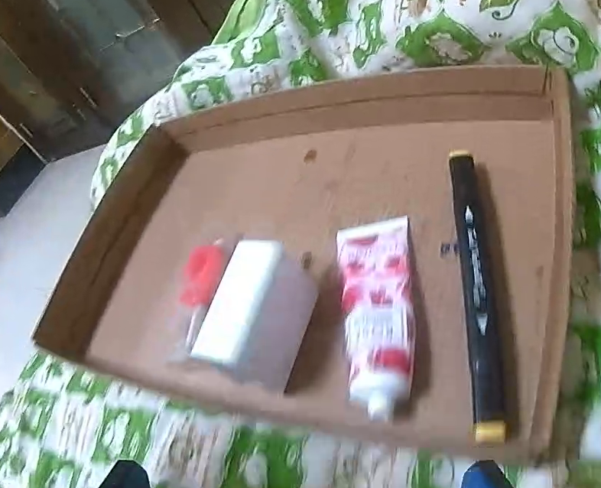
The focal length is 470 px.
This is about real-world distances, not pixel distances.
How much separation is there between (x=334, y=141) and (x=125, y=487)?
261 millimetres

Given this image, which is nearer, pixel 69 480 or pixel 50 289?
pixel 69 480

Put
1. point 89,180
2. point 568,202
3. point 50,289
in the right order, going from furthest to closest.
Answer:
point 89,180
point 50,289
point 568,202

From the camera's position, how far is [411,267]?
8.77 inches

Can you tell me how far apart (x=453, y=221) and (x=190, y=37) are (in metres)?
1.465

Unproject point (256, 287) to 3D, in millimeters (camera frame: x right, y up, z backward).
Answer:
(-18, -18, -196)

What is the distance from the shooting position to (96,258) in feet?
1.067

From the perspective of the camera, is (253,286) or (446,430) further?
(253,286)

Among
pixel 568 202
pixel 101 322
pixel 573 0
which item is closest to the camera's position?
pixel 568 202

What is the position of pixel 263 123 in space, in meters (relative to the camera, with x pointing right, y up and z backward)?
(-0.027, 0.090, -0.341)

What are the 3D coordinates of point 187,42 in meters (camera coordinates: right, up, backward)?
(-0.376, 0.700, -1.470)

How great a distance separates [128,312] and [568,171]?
0.272 metres

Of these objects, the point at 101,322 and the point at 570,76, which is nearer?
the point at 570,76

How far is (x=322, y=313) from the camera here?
0.751 ft

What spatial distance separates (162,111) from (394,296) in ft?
0.958

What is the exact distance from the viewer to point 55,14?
1529 mm

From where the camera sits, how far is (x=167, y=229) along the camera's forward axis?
1.107 ft

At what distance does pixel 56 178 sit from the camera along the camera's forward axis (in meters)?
2.234

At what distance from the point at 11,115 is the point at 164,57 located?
51.93 inches

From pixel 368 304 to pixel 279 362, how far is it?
0.047 metres

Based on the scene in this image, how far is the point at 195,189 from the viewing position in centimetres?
35.2

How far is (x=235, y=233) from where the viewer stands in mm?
295

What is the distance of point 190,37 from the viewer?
4.750ft
